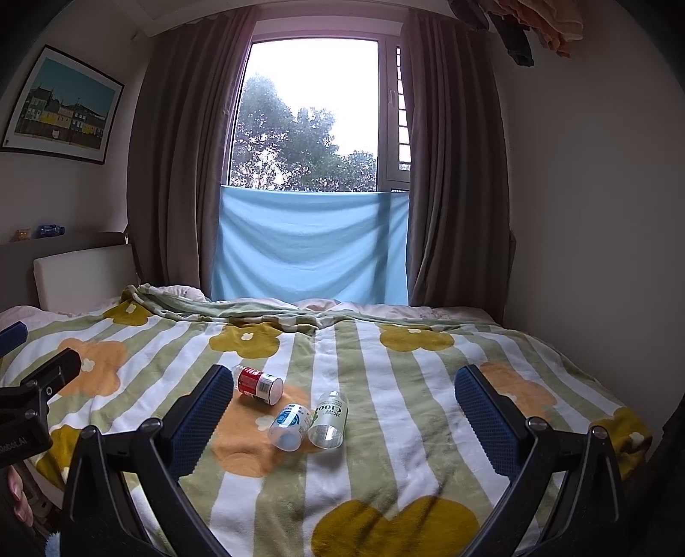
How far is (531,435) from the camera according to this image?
0.06m

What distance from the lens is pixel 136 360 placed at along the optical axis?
576mm

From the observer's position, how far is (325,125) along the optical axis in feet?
4.20

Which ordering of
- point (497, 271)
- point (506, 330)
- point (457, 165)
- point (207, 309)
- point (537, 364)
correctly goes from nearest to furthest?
point (537, 364), point (506, 330), point (207, 309), point (457, 165), point (497, 271)

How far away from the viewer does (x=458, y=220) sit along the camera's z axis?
1.20 meters

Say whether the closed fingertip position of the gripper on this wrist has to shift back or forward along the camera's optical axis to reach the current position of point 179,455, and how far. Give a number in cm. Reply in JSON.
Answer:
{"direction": "back", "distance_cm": 6.6}

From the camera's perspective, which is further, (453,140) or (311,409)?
(453,140)

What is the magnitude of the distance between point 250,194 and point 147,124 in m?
0.82

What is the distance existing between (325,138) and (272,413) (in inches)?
54.32

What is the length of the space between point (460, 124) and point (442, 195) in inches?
17.30

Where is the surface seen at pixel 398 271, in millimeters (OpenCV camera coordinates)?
(309, -118, 1435)

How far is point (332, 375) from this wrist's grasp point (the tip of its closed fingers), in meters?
0.57

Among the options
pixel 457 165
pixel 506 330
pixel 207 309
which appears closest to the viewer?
pixel 506 330

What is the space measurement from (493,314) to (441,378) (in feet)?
2.93

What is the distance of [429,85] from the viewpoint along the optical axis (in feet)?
3.34

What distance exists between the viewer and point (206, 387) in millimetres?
94

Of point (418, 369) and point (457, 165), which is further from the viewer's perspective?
point (457, 165)

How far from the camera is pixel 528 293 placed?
1068mm

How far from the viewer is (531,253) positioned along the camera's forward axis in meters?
1.04

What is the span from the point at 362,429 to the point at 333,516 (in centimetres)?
20.9

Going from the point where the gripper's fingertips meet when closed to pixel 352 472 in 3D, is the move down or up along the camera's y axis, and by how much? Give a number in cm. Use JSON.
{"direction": "down", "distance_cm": 25.5}

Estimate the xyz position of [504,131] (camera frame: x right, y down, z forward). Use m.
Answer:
(0.913, -0.910, 1.060)

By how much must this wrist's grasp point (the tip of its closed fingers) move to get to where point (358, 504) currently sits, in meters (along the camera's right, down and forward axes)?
(0.021, 0.271, 0.161)

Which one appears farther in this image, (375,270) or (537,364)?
(375,270)

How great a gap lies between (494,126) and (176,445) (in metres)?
1.66

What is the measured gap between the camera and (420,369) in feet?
2.19

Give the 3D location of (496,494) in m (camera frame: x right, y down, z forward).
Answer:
(0.248, 0.323, 0.273)
